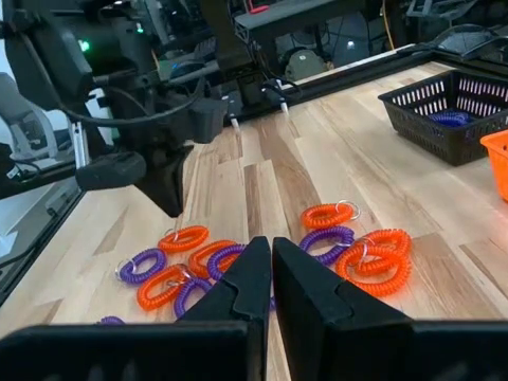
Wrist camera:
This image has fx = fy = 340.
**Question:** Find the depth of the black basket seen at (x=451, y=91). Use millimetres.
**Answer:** around 458 millimetres

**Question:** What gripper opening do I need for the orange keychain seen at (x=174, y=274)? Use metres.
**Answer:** around 0.055 metres

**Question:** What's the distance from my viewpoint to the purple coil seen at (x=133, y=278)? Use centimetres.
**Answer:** around 36.7 centimetres

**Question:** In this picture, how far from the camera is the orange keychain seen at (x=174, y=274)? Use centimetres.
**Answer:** around 35.8 centimetres

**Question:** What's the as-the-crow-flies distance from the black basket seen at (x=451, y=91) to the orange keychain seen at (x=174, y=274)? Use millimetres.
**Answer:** around 429 millimetres

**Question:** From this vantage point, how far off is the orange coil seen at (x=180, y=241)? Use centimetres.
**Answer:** around 40.8 centimetres

